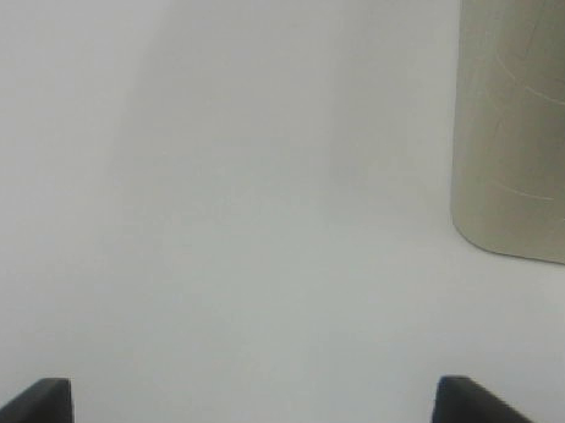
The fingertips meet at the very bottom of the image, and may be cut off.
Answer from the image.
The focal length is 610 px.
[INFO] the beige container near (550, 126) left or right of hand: Right.
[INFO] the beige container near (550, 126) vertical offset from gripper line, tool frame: Up by 2.8 cm.
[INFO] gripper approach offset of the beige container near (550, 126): 19.1 cm.
